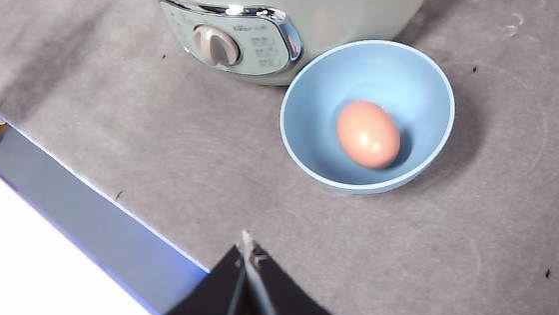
The egg located at (x=366, y=131) is approximately 55 mm in width.
Relative to the camera, the blue bowl located at (x=384, y=73) sits at a depth of 351 mm.
Seen from the camera, the egg located at (x=366, y=131) lies at a depth of 330 mm.
